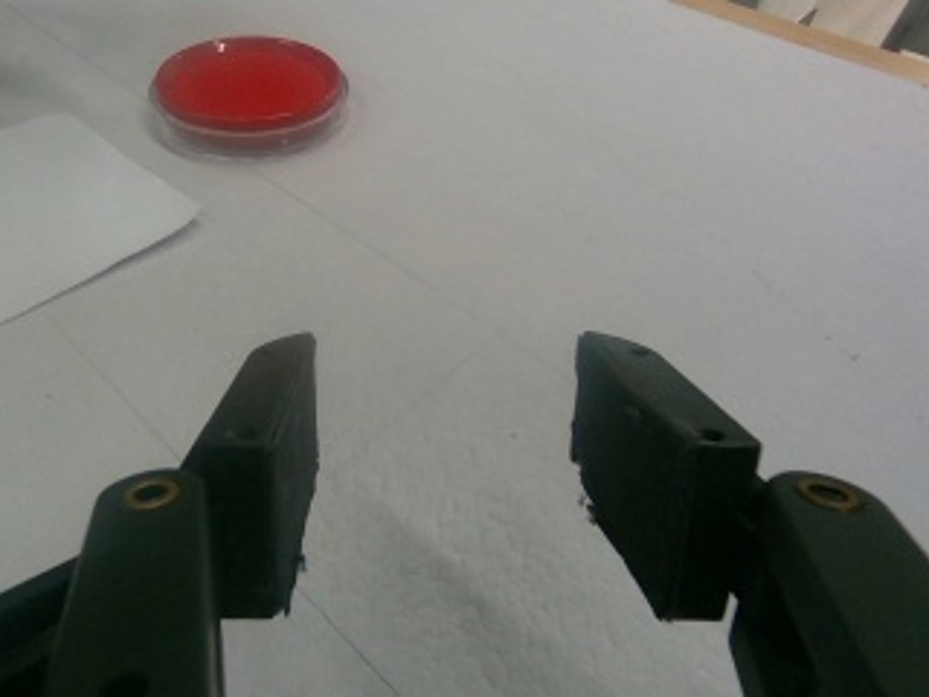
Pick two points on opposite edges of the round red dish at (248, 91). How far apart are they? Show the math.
Real size ≈ 7.5 cm
Opposite edges: (152, 92), (344, 92)
Size in the image = 344 - 152 = 192 px
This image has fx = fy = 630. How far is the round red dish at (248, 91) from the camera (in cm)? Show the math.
Distance from the camera = focal length · real size / size in the image = 630 · 7.5 / 192 = 24.6 cm
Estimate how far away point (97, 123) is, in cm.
25.6
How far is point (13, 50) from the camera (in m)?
0.295
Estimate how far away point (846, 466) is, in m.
0.162
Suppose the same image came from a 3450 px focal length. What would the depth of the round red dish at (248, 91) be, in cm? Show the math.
Distance from the camera = focal length · real size / size in the image = 3450 · 7.5 / 192 = 134.8 cm
